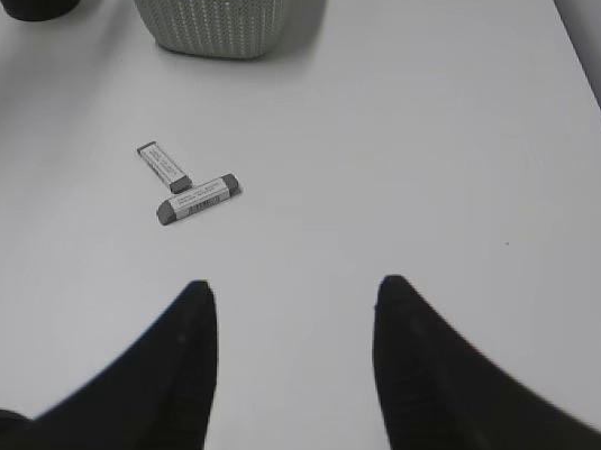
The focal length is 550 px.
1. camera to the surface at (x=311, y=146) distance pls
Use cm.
Maybe 46.1 centimeters.
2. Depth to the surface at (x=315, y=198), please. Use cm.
Its depth is about 42.8 centimeters.
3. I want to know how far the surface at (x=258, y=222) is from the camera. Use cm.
I'd say 41.4 centimeters.
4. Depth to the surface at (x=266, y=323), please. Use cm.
36.6 centimeters from the camera.
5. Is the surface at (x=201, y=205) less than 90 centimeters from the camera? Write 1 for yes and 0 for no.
1
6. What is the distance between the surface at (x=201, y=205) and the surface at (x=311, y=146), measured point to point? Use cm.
10.8 centimeters
